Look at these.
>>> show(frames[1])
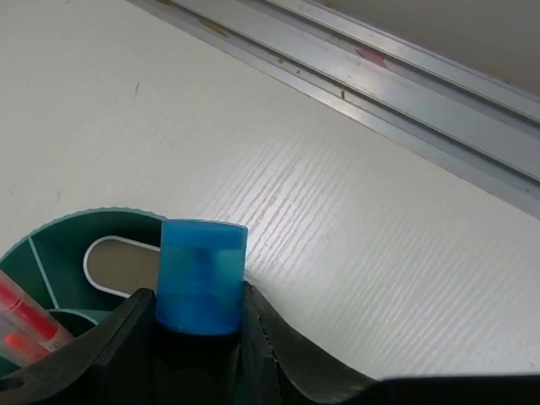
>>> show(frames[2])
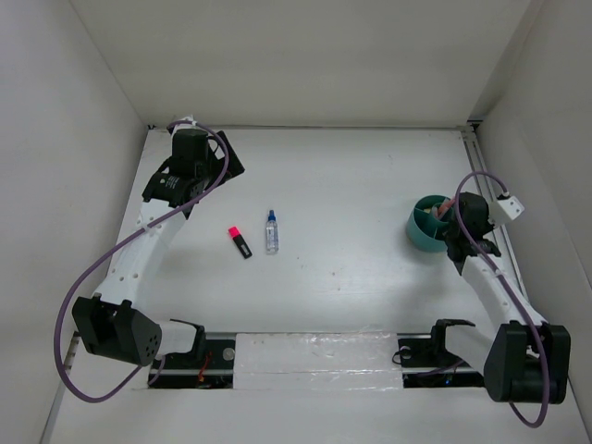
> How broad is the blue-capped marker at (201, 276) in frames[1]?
Side to side, the width of the blue-capped marker at (201, 276) in frames[1] is about 1.0 inches.
